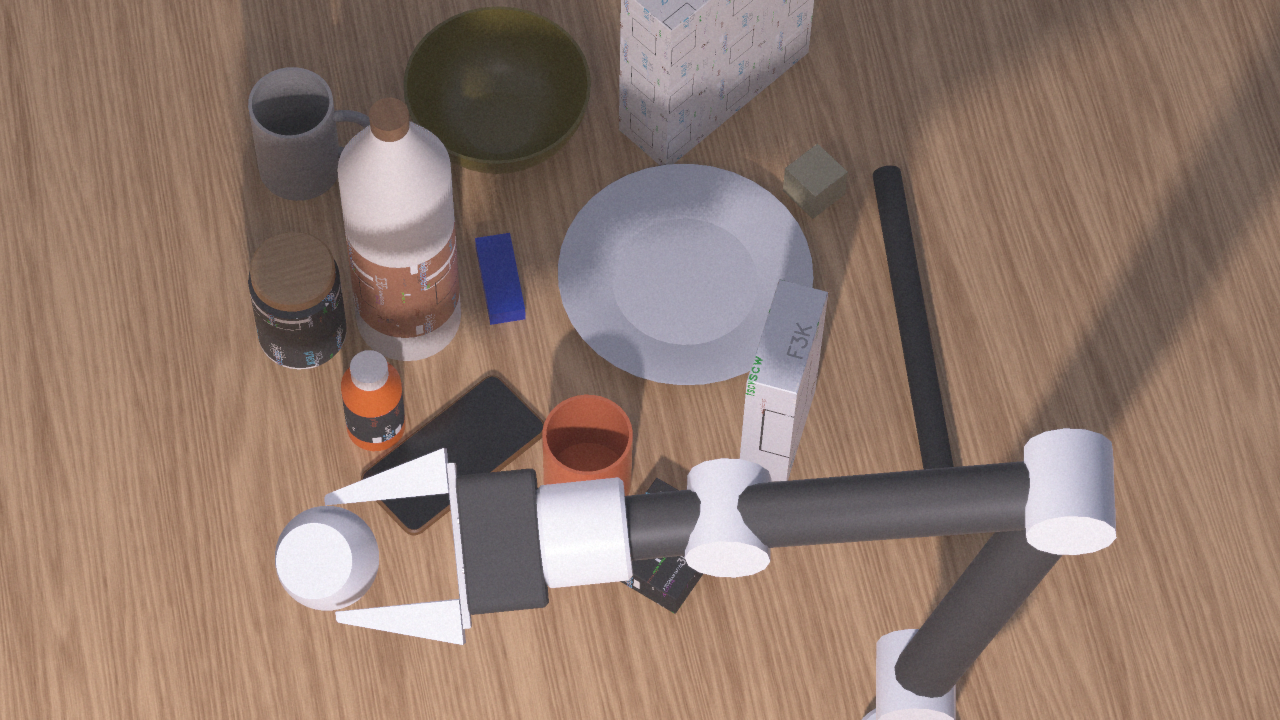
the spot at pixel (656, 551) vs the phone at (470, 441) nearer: spot at pixel (656, 551)
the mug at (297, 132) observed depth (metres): 2.81
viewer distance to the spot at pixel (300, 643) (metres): 2.58
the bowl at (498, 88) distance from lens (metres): 2.83
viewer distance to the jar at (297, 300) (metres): 2.60
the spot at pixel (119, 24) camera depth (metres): 2.86
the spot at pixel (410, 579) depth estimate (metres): 2.61
